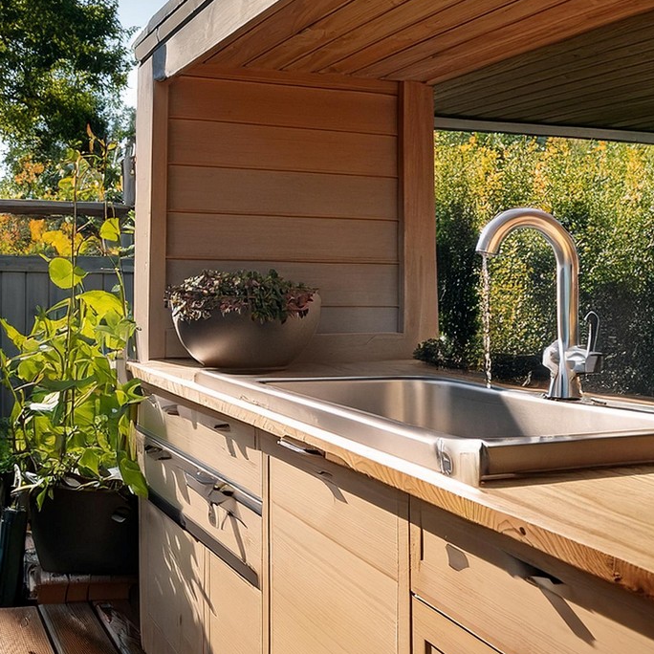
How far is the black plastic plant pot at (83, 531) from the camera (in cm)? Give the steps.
Edges: (30, 529), (138, 529)
True size ~ 30.3 cm
Size in pixels = 138 - 30 = 108 px
Focal length ~ 980 px
Depth = focal length * true size / size in pixels = 980 * 30.3 / 108 = 274.9 cm
